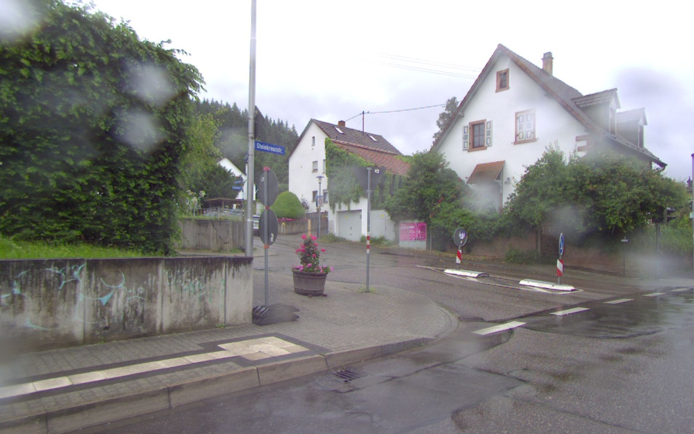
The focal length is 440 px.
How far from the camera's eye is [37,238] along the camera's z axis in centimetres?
714

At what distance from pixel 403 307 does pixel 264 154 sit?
409cm

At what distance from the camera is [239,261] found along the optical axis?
705 cm

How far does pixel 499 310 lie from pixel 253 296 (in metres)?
5.09

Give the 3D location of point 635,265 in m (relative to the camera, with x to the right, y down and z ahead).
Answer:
(12.15, 2.00, 19.21)

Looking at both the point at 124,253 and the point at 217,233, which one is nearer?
the point at 124,253

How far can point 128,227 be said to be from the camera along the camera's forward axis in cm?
800

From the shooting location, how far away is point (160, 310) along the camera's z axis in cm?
616

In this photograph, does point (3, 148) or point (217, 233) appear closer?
point (3, 148)

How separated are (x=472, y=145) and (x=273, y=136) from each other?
20.6 m

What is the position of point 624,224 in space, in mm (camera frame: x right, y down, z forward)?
(11424, 324, 18808)

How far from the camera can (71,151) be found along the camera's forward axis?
7151mm

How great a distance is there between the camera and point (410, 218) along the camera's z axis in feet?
87.7

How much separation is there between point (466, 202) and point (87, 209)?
20.6 metres

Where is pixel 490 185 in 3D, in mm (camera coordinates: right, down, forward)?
(8917, -1887, 28198)

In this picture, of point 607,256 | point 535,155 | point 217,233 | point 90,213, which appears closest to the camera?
point 90,213

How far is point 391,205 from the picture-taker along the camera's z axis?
27.4 m

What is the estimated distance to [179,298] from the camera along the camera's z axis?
251 inches

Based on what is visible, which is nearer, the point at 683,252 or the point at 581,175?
the point at 581,175

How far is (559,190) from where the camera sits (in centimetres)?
1953

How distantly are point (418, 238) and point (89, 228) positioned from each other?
20.7 meters

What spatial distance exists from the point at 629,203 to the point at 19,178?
64.7 ft

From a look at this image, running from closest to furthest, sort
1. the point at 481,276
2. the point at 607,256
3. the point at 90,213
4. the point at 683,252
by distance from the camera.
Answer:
the point at 90,213 → the point at 481,276 → the point at 607,256 → the point at 683,252
